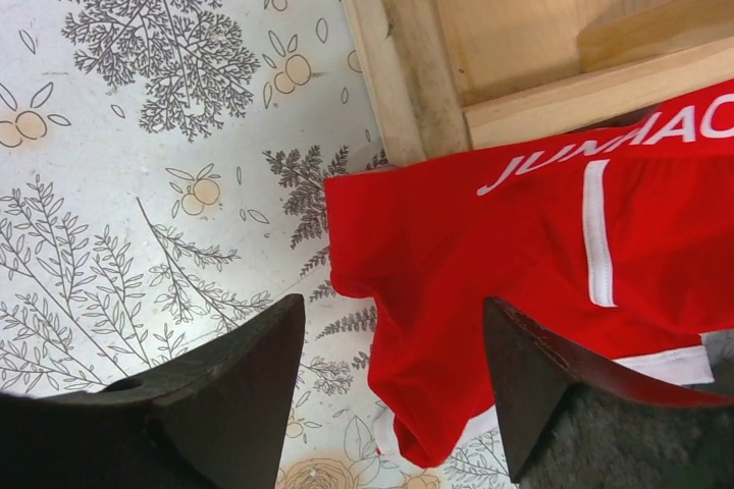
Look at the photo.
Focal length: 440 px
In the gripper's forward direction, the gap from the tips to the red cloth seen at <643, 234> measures 5.7 cm.
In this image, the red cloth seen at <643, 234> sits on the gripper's right.
